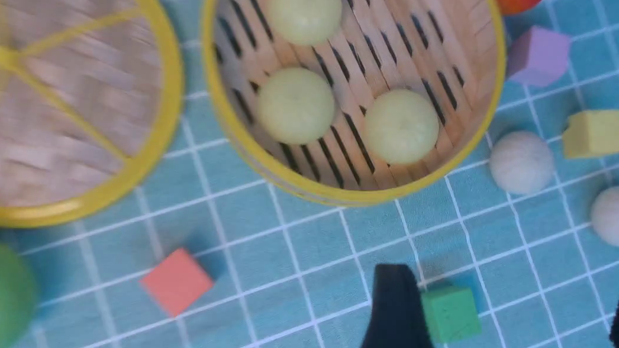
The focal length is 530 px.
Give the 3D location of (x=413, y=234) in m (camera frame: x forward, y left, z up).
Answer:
(0.444, -0.087, -0.050)

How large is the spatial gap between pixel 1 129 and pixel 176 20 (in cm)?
15.1

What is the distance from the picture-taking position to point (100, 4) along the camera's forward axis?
0.401m

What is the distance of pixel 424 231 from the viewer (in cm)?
44.4

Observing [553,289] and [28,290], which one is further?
[553,289]

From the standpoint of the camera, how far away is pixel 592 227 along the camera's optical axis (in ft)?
1.520

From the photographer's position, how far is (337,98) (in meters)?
0.411

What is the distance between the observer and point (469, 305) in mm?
421

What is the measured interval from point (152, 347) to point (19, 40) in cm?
24.5

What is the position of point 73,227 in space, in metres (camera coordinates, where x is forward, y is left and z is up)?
(0.407, 0.178, -0.040)

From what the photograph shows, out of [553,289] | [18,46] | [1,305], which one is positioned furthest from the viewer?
[553,289]

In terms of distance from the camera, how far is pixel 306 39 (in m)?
0.404

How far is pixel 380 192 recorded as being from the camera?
1.247 feet

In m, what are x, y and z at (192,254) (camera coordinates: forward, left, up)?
(0.414, 0.091, -0.063)

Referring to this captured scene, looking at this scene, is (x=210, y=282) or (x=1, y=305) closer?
(x=1, y=305)

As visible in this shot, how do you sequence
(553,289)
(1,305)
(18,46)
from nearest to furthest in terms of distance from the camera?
(1,305) → (18,46) → (553,289)

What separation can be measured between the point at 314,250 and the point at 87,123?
19.9 centimetres

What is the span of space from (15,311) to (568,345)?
414mm

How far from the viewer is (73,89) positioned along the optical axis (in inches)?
15.48

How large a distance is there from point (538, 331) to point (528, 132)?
162 millimetres

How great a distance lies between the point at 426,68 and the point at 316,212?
14.7cm

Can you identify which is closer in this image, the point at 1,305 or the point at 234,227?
the point at 1,305

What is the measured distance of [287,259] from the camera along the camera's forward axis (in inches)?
17.06
